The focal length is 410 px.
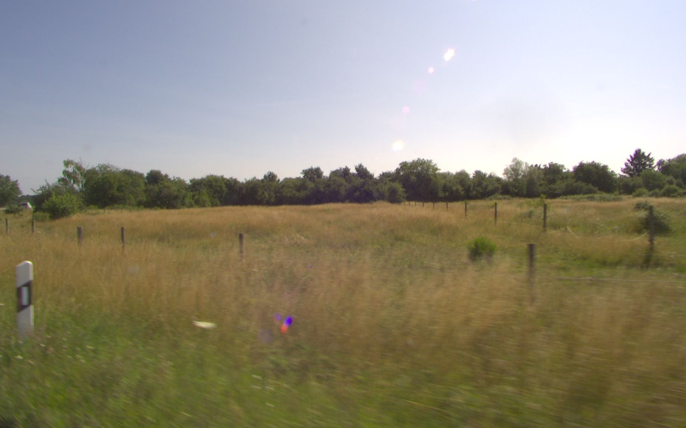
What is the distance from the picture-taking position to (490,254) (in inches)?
572

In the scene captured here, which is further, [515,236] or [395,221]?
[395,221]

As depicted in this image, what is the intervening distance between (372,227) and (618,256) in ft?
54.3

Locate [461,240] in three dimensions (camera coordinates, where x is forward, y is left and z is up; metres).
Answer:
(21.99, -6.33, -1.36)

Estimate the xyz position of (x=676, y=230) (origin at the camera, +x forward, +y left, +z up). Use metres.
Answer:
(20.77, -16.73, -0.80)

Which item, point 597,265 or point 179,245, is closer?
point 597,265

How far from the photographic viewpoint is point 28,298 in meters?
4.17

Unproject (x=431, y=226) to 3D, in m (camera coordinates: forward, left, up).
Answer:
(26.47, -5.71, -0.75)

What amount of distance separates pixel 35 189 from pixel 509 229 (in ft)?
235

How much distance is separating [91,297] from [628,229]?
967 inches

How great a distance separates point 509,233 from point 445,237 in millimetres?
3400

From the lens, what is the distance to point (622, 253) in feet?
42.6

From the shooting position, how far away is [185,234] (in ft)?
83.2

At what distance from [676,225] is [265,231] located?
76.5 ft

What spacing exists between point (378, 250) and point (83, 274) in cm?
1268

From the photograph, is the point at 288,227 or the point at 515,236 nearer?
the point at 515,236

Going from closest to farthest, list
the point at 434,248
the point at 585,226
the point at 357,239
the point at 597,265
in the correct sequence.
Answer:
the point at 597,265 → the point at 434,248 → the point at 357,239 → the point at 585,226

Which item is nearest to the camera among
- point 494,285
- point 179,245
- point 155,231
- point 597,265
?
point 494,285

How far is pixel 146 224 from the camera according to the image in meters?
31.5

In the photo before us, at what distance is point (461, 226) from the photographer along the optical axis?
24455 millimetres

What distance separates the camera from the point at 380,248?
1909 cm

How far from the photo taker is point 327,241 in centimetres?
2059

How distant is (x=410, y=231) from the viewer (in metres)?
26.9
